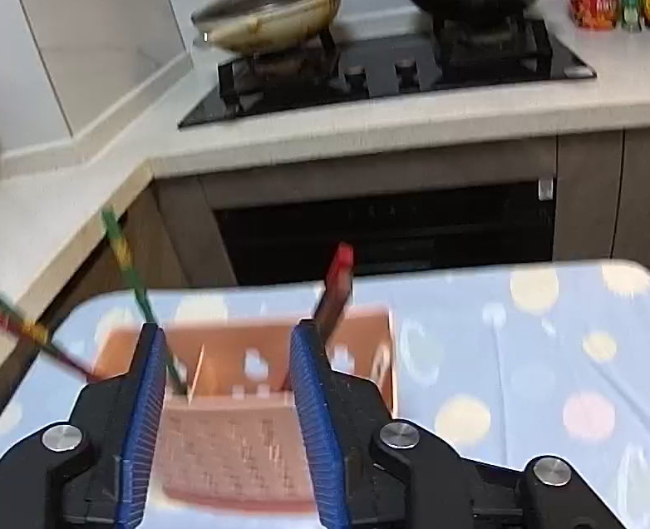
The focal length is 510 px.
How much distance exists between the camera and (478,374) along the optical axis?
424mm

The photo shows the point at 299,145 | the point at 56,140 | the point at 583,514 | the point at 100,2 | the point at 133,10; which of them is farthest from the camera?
the point at 133,10

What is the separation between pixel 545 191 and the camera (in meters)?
0.77

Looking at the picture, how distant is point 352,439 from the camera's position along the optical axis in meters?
0.09

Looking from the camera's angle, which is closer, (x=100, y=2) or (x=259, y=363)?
(x=259, y=363)

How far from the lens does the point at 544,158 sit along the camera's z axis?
2.404 feet

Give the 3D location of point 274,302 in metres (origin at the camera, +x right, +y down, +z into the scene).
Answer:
(-0.050, 0.038, 0.514)

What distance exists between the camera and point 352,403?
0.312ft

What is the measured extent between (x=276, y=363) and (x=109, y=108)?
2.633 feet

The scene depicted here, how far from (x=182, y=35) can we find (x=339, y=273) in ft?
4.06

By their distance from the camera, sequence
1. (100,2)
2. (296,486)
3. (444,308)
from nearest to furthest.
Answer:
(296,486) → (444,308) → (100,2)

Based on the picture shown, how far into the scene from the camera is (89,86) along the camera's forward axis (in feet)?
2.84

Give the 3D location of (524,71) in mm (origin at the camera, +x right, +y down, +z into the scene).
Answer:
(349, -308, 783)

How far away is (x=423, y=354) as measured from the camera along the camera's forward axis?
452 mm

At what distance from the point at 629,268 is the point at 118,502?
53.5 centimetres

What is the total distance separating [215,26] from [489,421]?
80.4 cm

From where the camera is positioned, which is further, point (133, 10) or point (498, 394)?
point (133, 10)

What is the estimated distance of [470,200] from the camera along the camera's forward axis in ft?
2.62

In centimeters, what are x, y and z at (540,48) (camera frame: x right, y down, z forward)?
(41.0, -37.3, 82.7)

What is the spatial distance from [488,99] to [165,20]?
866mm

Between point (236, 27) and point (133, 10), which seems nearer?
point (236, 27)

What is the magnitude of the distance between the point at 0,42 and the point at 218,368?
0.77 metres

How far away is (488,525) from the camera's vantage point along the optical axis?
0.07 metres
